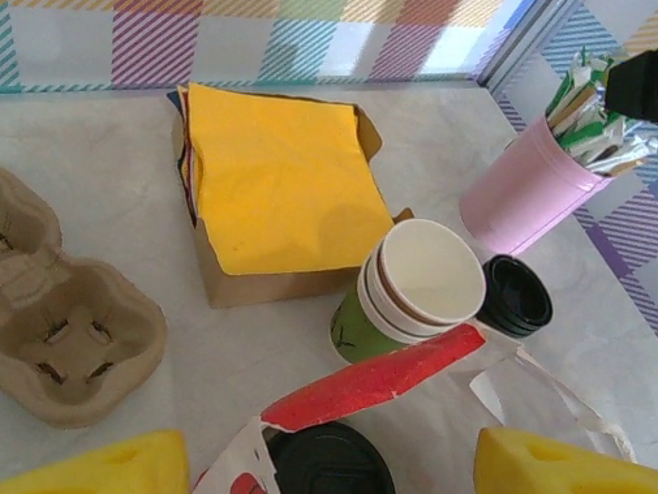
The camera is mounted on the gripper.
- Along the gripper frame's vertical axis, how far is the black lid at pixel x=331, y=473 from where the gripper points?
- You need 0.162 m down.
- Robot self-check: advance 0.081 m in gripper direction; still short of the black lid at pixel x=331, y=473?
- yes
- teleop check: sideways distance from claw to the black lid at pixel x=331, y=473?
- For the black lid at pixel x=331, y=473: 0.003 m right.
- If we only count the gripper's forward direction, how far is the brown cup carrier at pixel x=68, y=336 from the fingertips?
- 0.251 m ahead.
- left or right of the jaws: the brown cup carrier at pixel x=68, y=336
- Left!
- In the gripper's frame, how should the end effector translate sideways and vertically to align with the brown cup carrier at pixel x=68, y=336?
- To line the gripper up with the brown cup carrier at pixel x=68, y=336 in its own frame, it should move 0.193 m left and 0.144 m down.
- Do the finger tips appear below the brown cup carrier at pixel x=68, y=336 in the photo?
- Yes.
